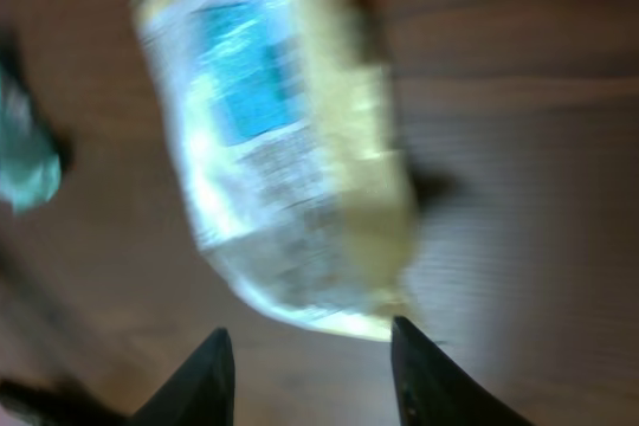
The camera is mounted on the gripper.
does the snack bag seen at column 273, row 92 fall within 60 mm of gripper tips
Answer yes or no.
No
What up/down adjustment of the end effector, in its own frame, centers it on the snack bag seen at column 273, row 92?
48 mm up
